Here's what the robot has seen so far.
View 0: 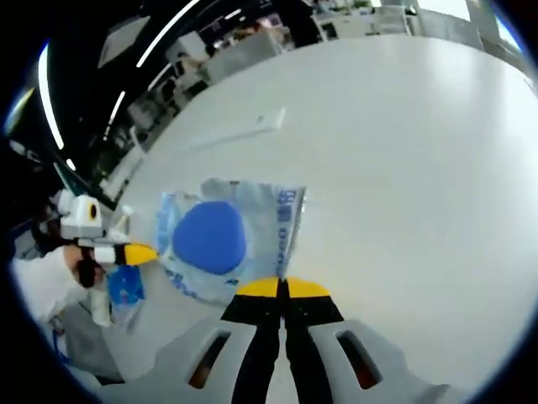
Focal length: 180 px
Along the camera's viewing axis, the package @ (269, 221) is 5.7 in out.
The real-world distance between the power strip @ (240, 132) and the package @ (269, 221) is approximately 7.5 in.
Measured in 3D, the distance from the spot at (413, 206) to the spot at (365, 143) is 3.1 in.
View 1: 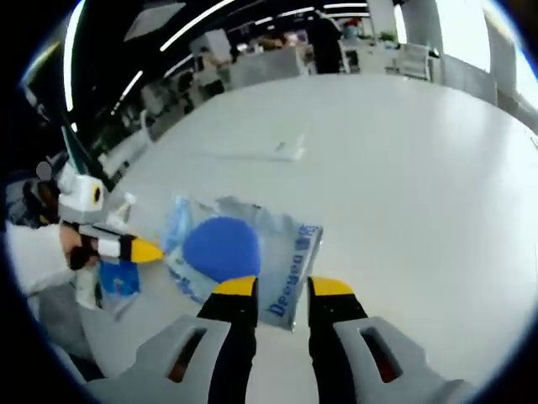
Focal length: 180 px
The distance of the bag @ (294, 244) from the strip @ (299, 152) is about 6.3 in.
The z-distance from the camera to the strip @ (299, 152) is 10.6 in.
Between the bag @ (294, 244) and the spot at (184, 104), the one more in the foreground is the bag @ (294, 244).
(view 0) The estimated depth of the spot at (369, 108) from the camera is 7.0 in.
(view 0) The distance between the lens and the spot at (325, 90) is 9.5 in.
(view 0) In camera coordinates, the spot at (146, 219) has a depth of 11.2 in.
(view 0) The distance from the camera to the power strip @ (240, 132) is 10.8 in.
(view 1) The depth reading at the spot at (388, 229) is 6.0 in.
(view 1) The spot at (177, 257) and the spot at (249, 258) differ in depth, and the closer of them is the spot at (249, 258).
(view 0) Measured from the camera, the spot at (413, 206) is 4.1 in away.
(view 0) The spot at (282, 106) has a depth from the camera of 10.4 in.
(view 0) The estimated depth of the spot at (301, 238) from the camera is 5.3 in.
